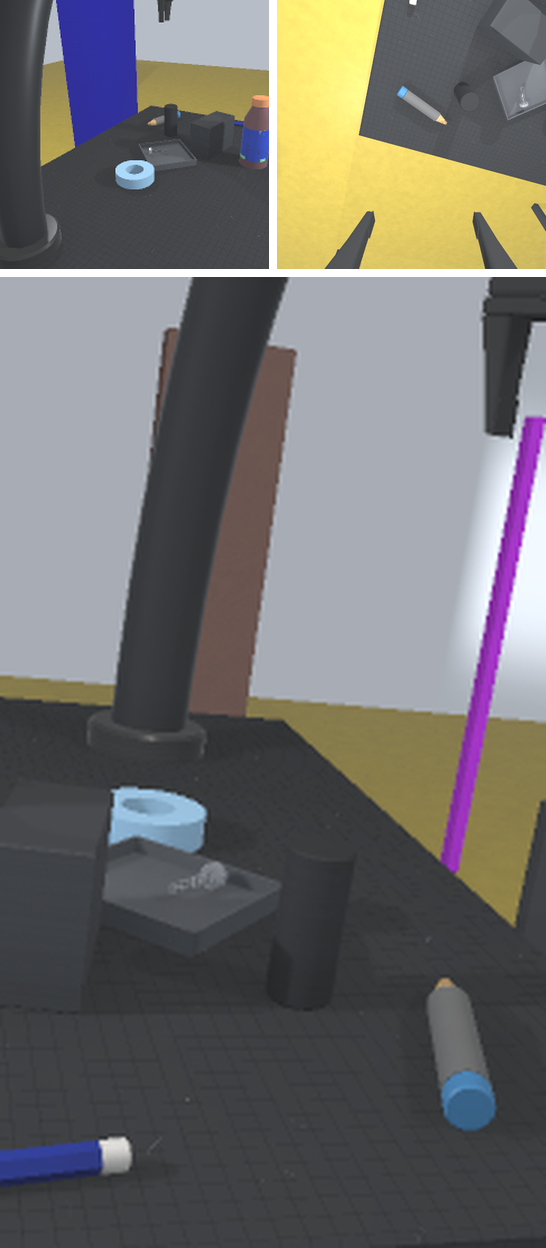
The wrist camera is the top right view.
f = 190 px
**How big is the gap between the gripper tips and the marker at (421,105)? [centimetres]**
22.7

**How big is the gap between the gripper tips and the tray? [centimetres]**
31.4

